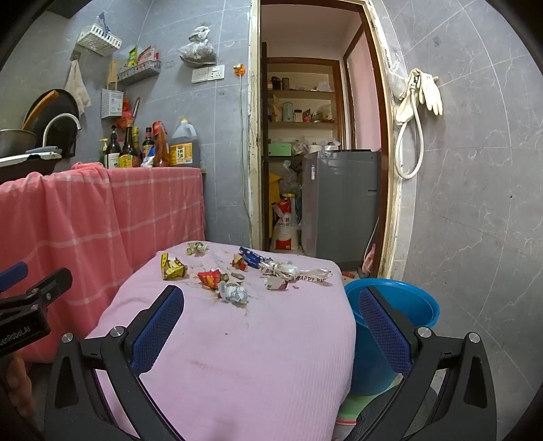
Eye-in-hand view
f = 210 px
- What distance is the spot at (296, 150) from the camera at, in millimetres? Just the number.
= 1957
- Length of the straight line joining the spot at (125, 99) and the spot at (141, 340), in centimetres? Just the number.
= 123.2
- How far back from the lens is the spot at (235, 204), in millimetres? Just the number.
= 951
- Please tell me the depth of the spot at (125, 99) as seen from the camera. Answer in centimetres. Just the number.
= 75.9
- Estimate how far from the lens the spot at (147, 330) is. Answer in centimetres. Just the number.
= 6.6
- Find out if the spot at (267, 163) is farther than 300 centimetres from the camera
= no
